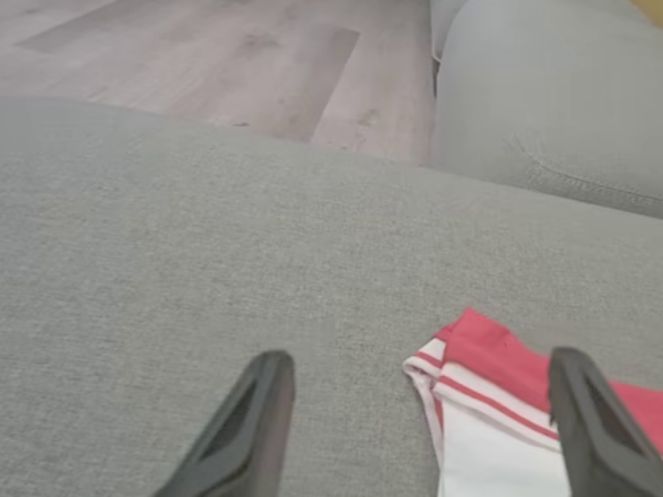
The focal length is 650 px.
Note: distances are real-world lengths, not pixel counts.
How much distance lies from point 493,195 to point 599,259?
0.316 feet

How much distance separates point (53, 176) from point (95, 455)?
0.204m

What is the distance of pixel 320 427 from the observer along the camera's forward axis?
0.234 metres

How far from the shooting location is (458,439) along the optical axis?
22.2 cm

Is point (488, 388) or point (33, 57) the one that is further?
point (33, 57)

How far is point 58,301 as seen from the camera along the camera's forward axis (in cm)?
27.9

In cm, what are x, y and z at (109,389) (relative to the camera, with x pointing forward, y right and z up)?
(24.0, -7.9, -5.2)

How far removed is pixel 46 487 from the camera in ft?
0.673

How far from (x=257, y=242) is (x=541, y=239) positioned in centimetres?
17.2

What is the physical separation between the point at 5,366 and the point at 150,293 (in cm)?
6.4

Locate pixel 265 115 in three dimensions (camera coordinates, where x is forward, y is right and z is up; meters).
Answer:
(1.545, -0.146, 0.302)

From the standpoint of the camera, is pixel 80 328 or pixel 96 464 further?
pixel 80 328

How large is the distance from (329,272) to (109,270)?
0.099 metres

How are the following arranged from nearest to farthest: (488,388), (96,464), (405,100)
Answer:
(96,464) → (488,388) → (405,100)

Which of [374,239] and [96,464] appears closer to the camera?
[96,464]

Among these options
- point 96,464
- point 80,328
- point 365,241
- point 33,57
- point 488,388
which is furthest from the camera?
point 33,57

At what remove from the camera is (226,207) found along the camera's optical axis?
36.4 centimetres

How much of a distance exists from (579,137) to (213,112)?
1001mm

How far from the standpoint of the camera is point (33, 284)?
11.31 inches

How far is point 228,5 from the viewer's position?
2351 mm

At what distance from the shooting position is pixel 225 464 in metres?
0.079

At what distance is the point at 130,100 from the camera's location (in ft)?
4.872

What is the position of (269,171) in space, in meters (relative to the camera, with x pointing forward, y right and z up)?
(0.421, -0.038, 0.048)
